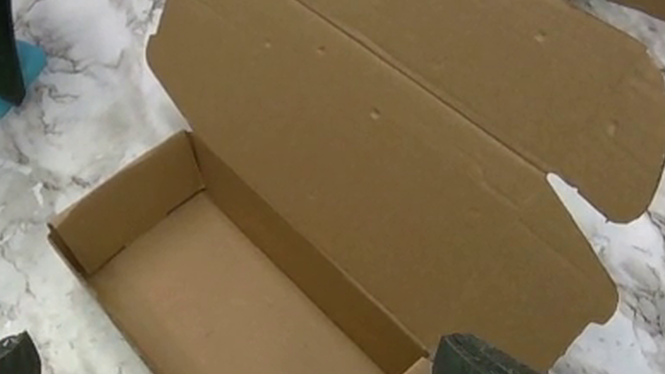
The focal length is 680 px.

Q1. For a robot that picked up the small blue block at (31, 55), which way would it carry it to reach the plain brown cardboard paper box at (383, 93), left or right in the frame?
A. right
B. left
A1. A

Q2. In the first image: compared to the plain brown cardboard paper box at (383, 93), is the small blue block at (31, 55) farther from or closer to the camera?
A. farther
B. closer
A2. A

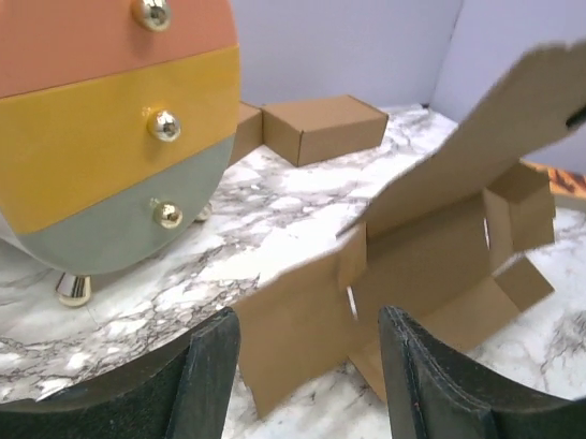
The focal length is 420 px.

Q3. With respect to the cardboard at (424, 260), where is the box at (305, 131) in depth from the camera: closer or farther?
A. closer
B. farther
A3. B

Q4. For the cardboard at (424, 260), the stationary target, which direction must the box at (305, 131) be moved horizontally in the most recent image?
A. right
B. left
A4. A

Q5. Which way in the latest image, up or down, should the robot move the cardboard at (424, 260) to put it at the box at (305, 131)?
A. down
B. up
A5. B

